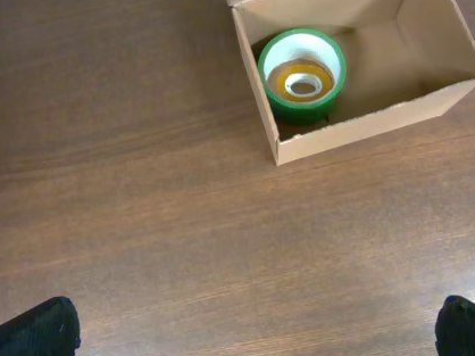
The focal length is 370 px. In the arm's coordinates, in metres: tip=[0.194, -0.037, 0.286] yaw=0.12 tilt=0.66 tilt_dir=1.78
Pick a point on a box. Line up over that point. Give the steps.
Box: pixel (392, 19)
Spot straight below the gripper: (278, 272)
Offset right in the picture: about 0.135 m
Offset up in the picture: about 0.294 m
Picture right, in the arm's axes = (cos(yaw), sin(yaw)) = (cos(0.12), sin(0.12)) = (0.993, 0.120)
Picture up, in the arm's axes = (-sin(yaw), cos(yaw)) = (-0.120, 0.993)
Move = offset right * picture right + offset up * picture up = 0.135 * (0.993, 0.120) + 0.294 * (-0.120, 0.993) = (0.099, 0.308) m
New position = tip + move = (0.194, -0.037) + (0.099, 0.308) = (0.293, 0.271) m
Distance to move = sqrt(0.099^2 + 0.308^2) = 0.324 m
Already lined up (within 0.02 m)? 0.324 >= 0.02, so no
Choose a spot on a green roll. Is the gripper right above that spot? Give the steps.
Green roll: pixel (301, 65)
Spot straight below the gripper: (278, 272)
Offset right in the picture: about 0.025 m
Offset up in the picture: about 0.226 m
Picture right, in the arm's axes = (cos(yaw), sin(yaw)) = (cos(0.12), sin(0.12)) = (0.993, 0.120)
Picture up, in the arm's axes = (-sin(yaw), cos(yaw)) = (-0.120, 0.993)
Move = offset right * picture right + offset up * picture up = 0.025 * (0.993, 0.120) + 0.226 * (-0.120, 0.993) = (-0.002, 0.227) m
New position = tip + move = (0.194, -0.037) + (-0.002, 0.227) = (0.192, 0.190) m
Distance to move = sqrt((-0.002)^2 + 0.227^2) = 0.227 m
Lined up (within 0.02 m)? 0.227 >= 0.02, so no
